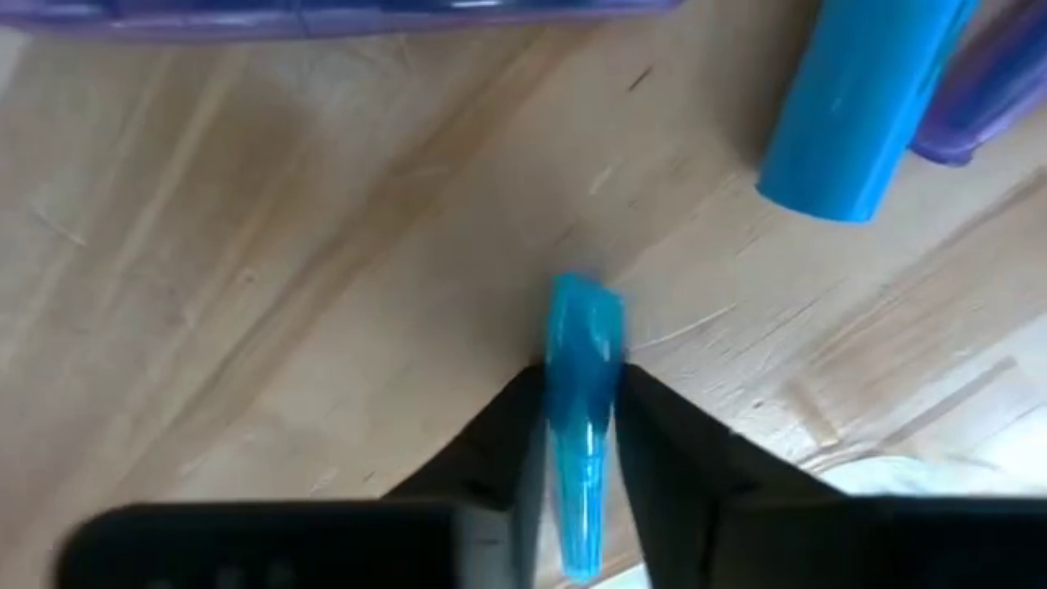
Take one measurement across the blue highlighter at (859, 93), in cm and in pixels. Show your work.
Physical size ≈ 1.8 cm
Edges: (802, 65), (918, 122)
Size in pixels = √((918 − 802)² + (122 − 65)²) = 129 px
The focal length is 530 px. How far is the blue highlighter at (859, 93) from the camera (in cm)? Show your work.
Depth = focal length × physical size ÷ size in pixels = 530 × 1.8 ÷ 129 = 7.4 cm
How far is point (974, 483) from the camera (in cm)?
13.2
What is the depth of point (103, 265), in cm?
7.9
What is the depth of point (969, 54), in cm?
8.1
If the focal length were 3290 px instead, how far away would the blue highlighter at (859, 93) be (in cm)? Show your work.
Depth = focal length × physical size ÷ size in pixels = 3290 × 1.8 ÷ 129 = 45.9 cm
